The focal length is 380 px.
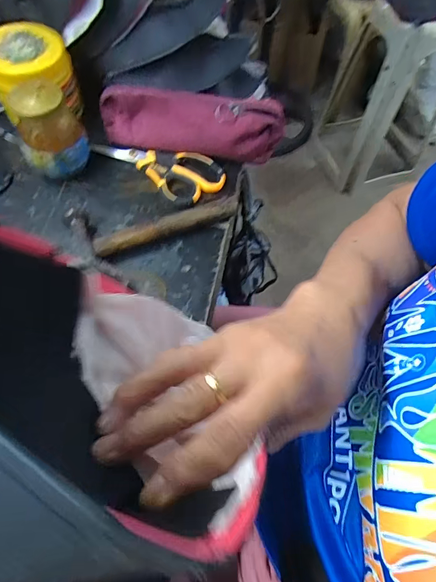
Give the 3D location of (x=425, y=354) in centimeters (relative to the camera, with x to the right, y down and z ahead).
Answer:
(12.4, 3.8, 22.1)

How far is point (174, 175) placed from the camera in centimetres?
47.5

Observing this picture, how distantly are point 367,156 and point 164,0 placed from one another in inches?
39.11

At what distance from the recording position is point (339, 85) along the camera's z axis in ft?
4.231

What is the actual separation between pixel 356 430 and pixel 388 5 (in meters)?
1.264

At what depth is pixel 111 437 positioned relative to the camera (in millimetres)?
179

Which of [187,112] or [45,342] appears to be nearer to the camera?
[45,342]

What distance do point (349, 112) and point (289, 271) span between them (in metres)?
0.704

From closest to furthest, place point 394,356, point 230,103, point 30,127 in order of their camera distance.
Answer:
1. point 394,356
2. point 30,127
3. point 230,103

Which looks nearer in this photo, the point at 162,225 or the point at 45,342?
the point at 45,342

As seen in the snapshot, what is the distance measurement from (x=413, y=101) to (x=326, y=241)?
1.850 feet

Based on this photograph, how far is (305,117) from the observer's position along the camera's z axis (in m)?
1.526

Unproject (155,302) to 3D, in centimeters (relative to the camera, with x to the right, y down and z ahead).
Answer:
(-4.2, 0.8, 25.2)

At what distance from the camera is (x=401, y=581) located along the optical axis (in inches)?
7.45

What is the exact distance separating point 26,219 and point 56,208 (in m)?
0.036

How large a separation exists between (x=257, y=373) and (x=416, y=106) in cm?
151.8

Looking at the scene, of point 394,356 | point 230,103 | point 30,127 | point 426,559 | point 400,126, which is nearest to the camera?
point 426,559

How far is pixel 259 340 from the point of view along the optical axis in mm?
194

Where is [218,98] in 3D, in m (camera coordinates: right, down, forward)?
(0.001, -0.233, 0.466)

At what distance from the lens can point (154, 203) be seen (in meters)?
0.467

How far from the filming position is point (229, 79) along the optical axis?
1.672ft

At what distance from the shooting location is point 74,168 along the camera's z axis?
0.467 metres
